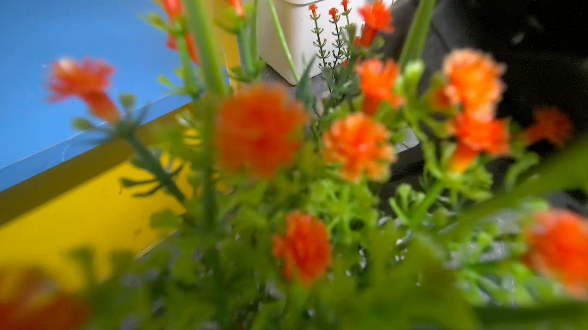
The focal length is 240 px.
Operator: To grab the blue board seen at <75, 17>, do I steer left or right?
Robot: left
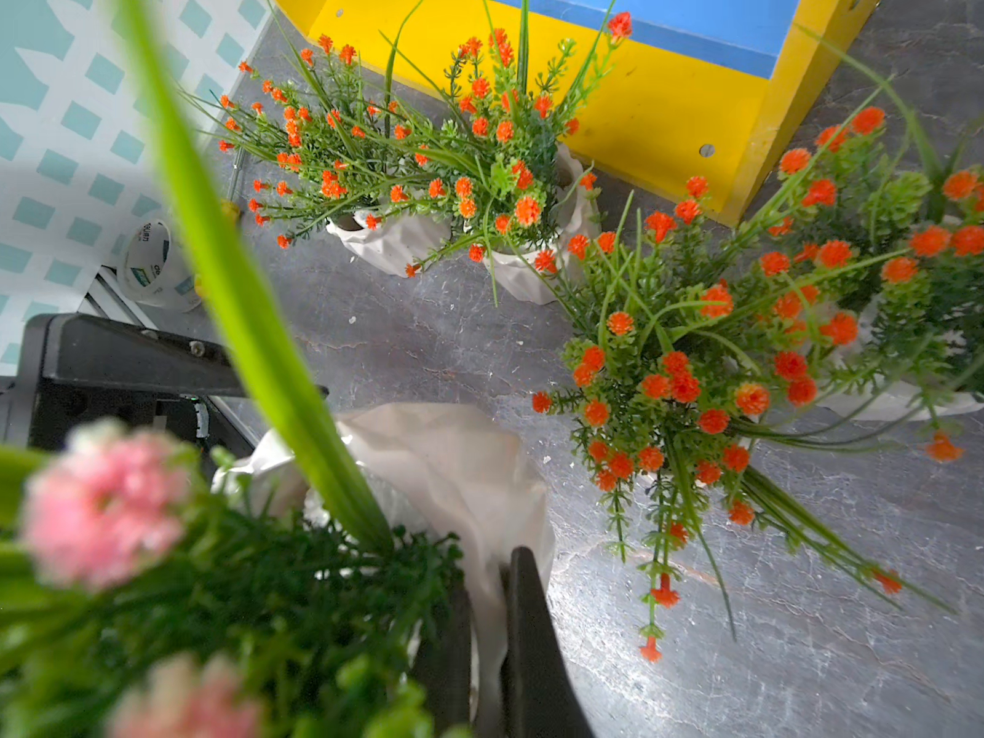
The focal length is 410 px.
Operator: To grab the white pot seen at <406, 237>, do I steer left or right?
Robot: left
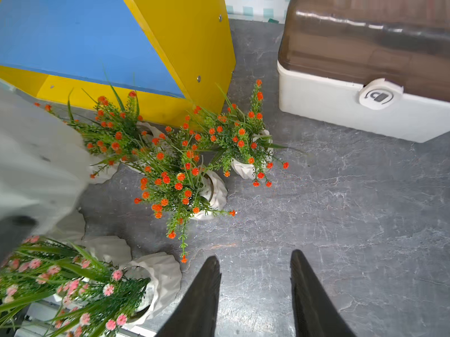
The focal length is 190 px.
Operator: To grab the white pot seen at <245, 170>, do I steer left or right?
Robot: left
